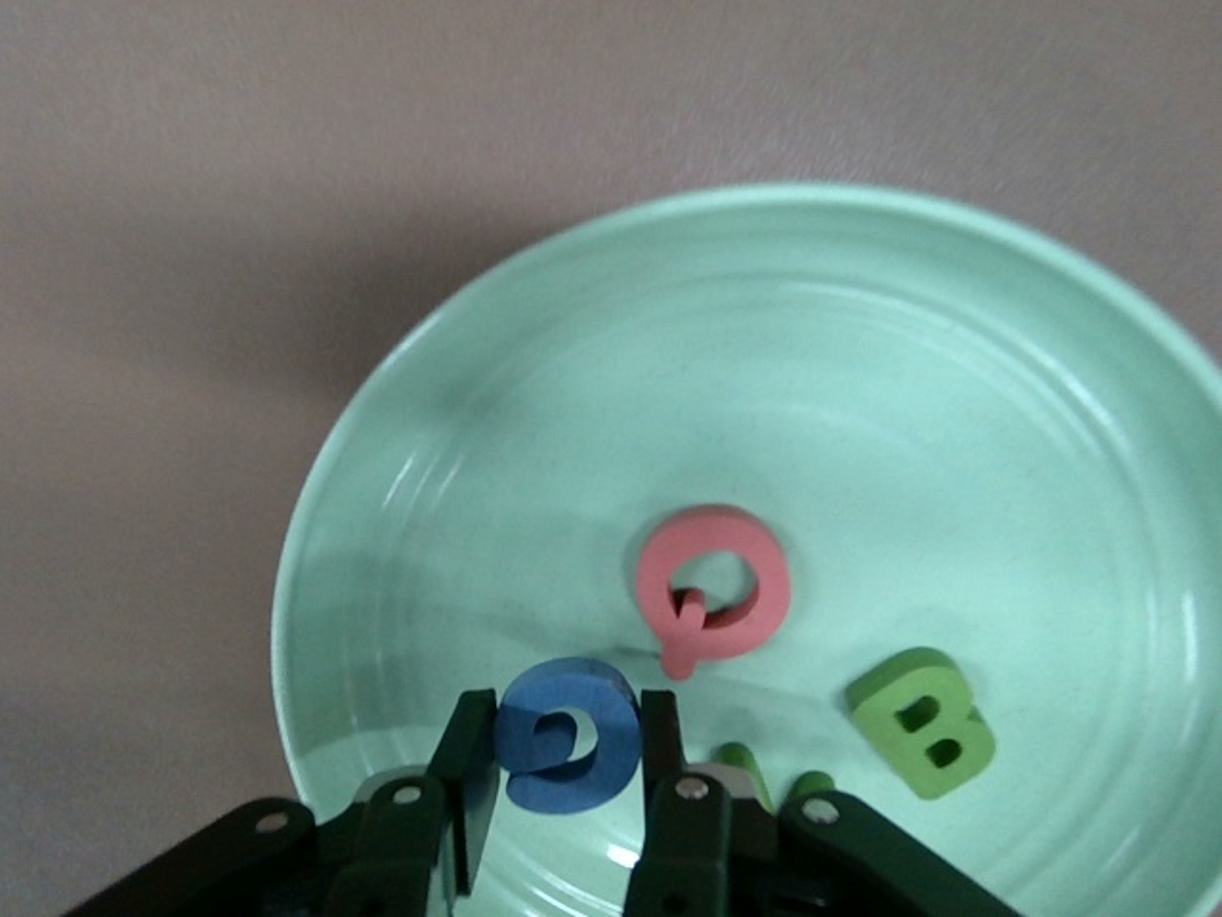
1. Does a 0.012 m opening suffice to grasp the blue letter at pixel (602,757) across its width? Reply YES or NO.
NO
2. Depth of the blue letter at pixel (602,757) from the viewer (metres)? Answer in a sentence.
The blue letter at pixel (602,757) lies at roughly 0.147 m from the camera.
